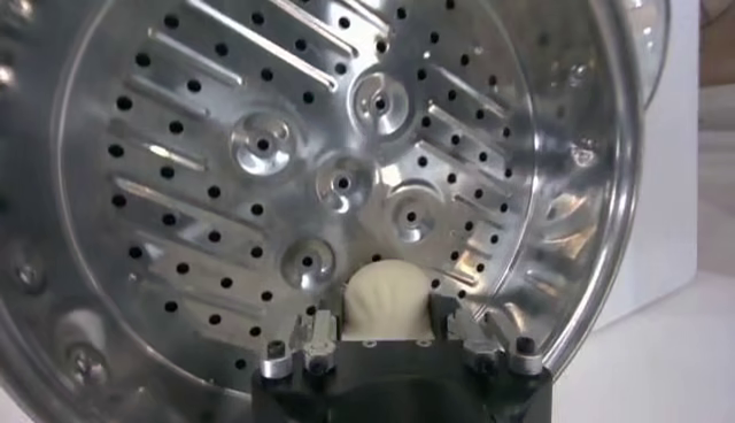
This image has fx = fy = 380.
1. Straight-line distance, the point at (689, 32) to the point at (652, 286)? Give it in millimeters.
354 millimeters
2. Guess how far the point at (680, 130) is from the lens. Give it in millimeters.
523 millimeters
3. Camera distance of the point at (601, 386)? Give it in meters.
0.457 meters
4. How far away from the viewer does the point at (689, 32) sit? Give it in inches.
19.5 inches
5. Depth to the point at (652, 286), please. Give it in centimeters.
56.3 centimeters
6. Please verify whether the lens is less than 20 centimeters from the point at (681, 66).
No
